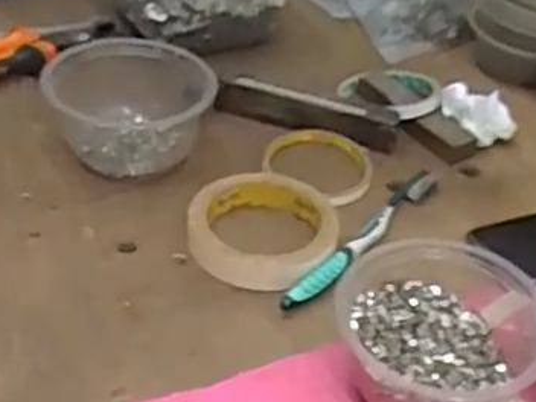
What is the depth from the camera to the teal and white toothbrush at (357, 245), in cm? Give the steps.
Opposite edges: (285, 310), (430, 173)
Physical size across the view ≈ 13.7 cm
Size in the image = √((430 − 285)² + (310 − 173)²) = 199 px
Focal length ≈ 860 px
Depth = focal length × physical size ÷ size in the image = 860 × 13.7 ÷ 199 = 59.2 cm
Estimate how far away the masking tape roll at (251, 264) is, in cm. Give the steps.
Opposite edges: (186, 230), (340, 230)
Physical size across the view ≈ 10.3 cm
Size in the image = 340 − 186 = 154 px
Depth = focal length × physical size ÷ size in the image = 860 × 10.3 ÷ 154 = 57.5 cm
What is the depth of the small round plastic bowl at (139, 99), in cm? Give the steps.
Opposite edges: (40, 91), (217, 91)
Physical size across the view ≈ 12.9 cm
Size in the image = 217 − 40 = 177 px
Depth = focal length × physical size ÷ size in the image = 860 × 12.9 ÷ 177 = 62.7 cm
